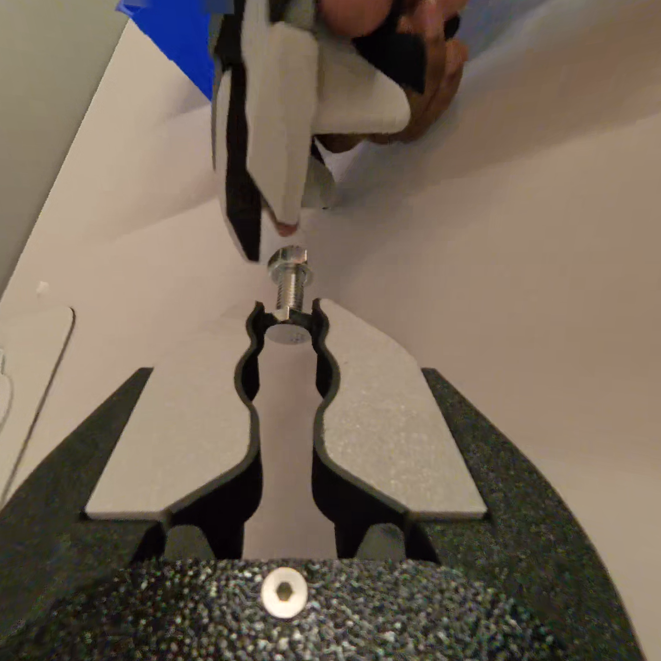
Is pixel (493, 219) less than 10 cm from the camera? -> no
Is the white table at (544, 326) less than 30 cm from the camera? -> yes
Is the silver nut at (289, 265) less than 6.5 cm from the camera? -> no
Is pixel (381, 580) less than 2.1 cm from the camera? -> no
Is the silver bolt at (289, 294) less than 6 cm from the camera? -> no
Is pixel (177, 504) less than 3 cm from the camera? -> no
